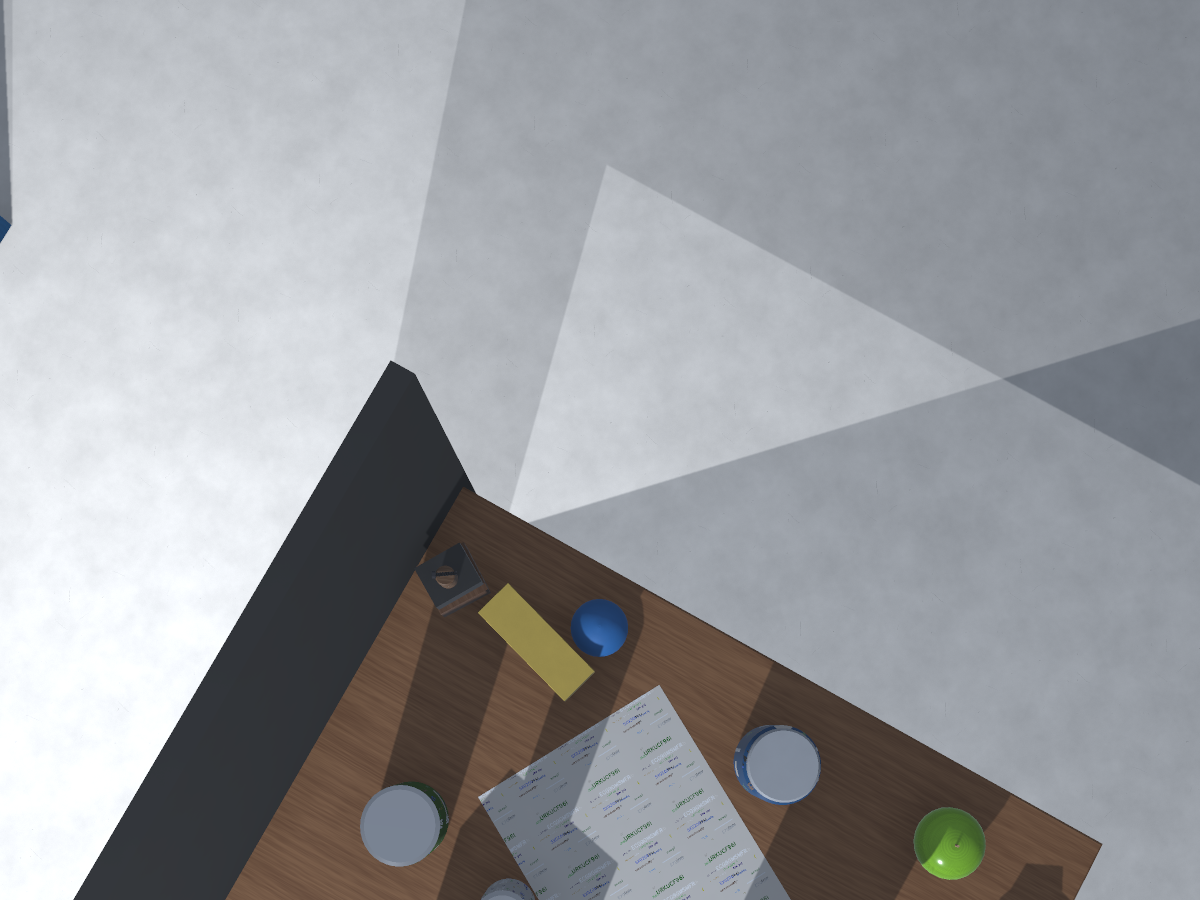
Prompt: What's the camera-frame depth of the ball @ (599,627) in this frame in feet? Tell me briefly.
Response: 5.7ft, roughly.

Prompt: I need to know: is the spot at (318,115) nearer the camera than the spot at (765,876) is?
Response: Nope.

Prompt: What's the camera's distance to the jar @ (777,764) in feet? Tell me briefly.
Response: 5.4ft or so.

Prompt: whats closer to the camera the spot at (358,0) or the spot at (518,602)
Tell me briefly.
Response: I'd say the spot at (518,602).

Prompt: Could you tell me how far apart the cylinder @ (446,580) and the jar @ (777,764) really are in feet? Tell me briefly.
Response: About 1.1ft apart.

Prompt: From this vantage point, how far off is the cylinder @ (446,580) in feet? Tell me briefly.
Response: Maybe 5.5ft.

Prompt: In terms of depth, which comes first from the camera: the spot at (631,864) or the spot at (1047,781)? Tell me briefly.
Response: I'd say the spot at (631,864).

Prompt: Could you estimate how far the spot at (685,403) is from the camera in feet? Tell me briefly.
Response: The depth is 8.2ft.

